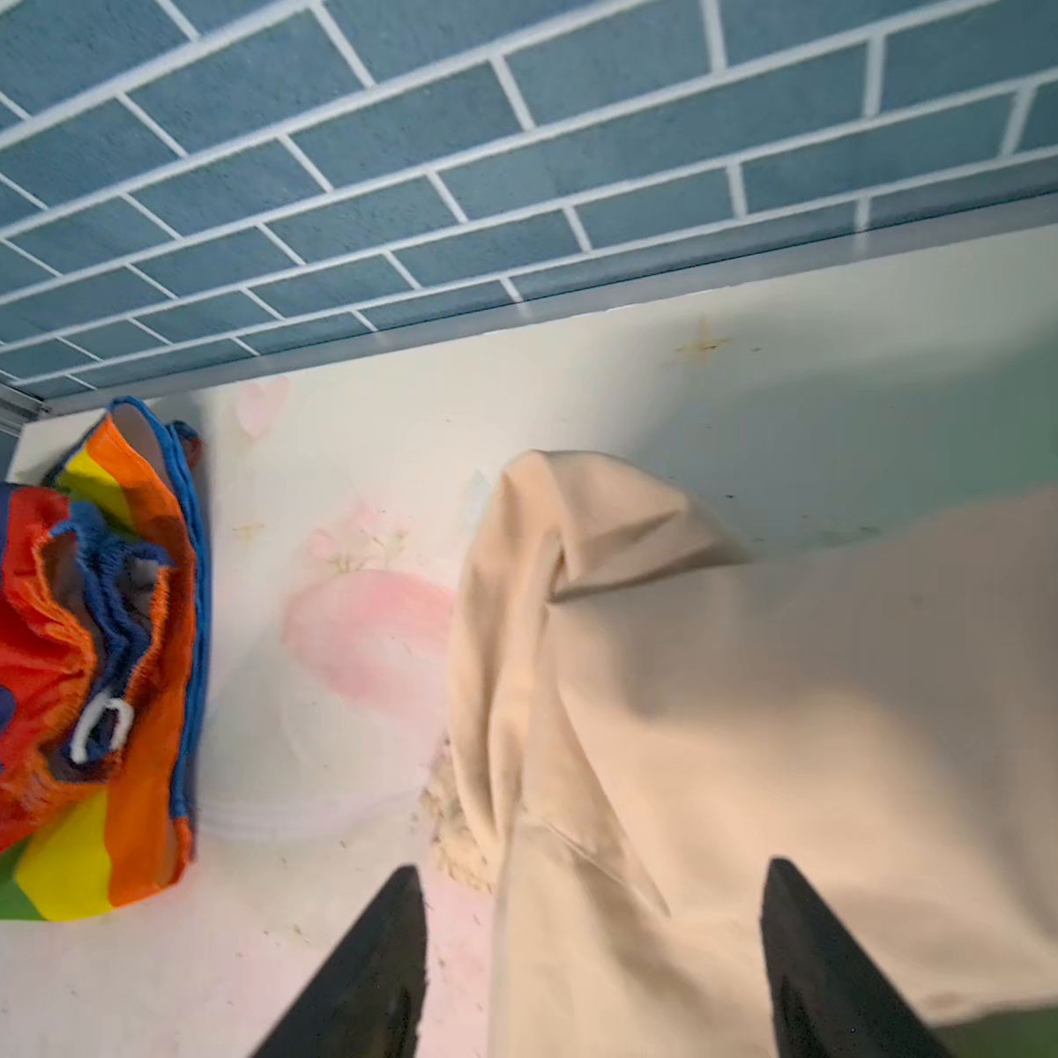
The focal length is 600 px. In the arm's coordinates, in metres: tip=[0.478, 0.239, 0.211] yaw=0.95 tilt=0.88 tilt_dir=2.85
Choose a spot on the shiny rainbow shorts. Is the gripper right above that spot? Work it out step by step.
Shiny rainbow shorts: at (63, 659)
Going straight down, the gripper lands at: (733, 812)
Gap right in the picture ≈ -0.409 m
Gap up in the picture ≈ 0.081 m
Picture right, in the arm's axes = (cos(yaw), sin(yaw)) = (cos(0.95), sin(0.95)) = (0.582, 0.813)
Picture up, in the arm's axes = (-sin(yaw), cos(yaw)) = (-0.813, 0.582)
Move = gap right × picture right + gap up × picture up = -0.409 × (0.582, 0.813) + 0.081 × (-0.813, 0.582) = (-0.304, -0.285) m
New position = tip + move = (0.478, 0.239) + (-0.304, -0.285) = (0.174, -0.046) m
Length of the move = √((-0.304)² + (-0.285)²) = 0.417 m
Lined up (within 0.02 m)? 0.417 ≥ 0.02, so no
